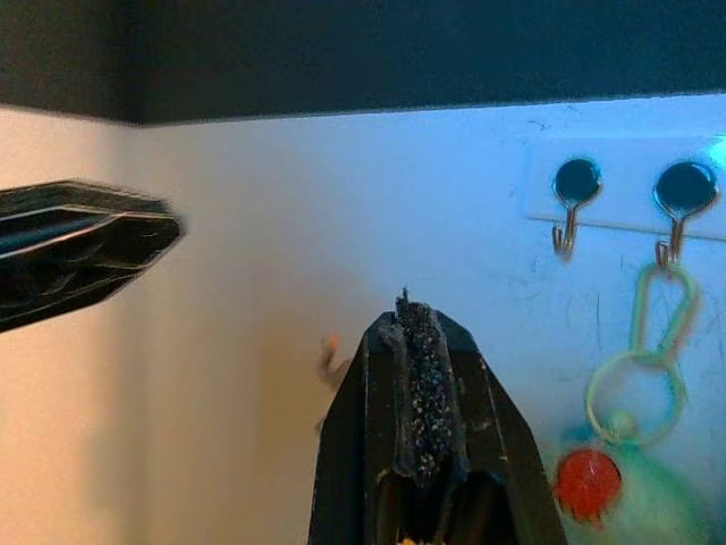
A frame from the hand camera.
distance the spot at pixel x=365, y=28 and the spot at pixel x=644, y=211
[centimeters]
15.9

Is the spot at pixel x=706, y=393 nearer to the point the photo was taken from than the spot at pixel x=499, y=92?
yes

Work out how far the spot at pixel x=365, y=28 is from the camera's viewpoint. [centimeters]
23.5

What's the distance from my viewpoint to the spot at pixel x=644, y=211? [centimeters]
16.6

